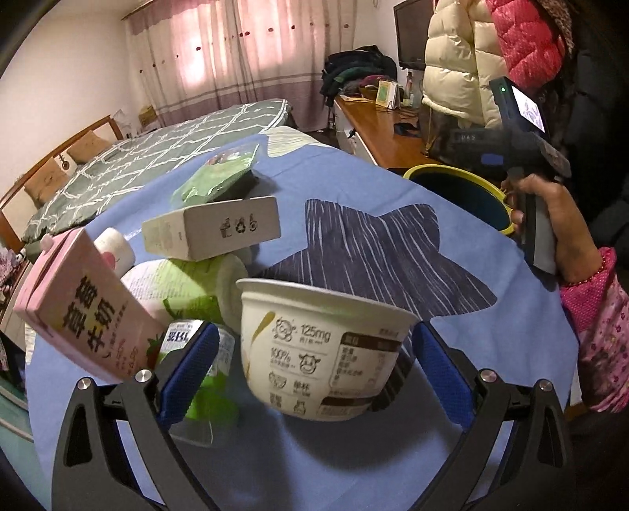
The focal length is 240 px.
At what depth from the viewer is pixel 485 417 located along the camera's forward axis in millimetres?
44

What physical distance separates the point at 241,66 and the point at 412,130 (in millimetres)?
2410

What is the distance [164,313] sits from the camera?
0.404ft

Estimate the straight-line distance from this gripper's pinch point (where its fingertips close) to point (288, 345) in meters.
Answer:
0.050

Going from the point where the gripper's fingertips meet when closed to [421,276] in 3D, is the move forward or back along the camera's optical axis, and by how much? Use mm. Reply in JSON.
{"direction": "forward", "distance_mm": 56}

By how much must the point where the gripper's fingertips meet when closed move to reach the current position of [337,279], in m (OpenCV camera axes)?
(0.020, -0.019, 0.060)

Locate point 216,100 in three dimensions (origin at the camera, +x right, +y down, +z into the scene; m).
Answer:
(-1.194, -1.977, 2.351)

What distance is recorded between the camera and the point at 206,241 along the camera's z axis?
129 mm

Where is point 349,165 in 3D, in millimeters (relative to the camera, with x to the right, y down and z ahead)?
(53, -136, 330)

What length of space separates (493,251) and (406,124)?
1.012 metres

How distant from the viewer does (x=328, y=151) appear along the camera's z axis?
36.8 cm

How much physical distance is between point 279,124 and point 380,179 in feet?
3.825

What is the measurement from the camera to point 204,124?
1.538 metres

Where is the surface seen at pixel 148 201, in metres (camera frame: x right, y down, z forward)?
(-0.255, -0.090, 0.306)

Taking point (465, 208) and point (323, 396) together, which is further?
point (465, 208)

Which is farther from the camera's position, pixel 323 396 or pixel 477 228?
pixel 477 228

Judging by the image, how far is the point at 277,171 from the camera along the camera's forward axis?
0.327 meters

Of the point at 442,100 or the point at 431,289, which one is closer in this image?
the point at 431,289

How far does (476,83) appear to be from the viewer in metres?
0.314

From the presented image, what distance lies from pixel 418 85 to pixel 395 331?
1849 millimetres

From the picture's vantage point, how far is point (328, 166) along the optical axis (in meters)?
0.331

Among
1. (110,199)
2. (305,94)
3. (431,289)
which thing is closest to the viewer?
(431,289)

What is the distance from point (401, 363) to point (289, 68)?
9.985ft

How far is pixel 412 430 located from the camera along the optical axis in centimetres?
10.8

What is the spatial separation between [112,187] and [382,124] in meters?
1.492

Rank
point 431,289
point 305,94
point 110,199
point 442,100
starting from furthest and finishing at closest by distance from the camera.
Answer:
1. point 305,94
2. point 110,199
3. point 442,100
4. point 431,289

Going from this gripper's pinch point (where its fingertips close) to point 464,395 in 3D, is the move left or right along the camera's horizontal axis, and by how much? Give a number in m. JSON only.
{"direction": "right", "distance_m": 0.050}
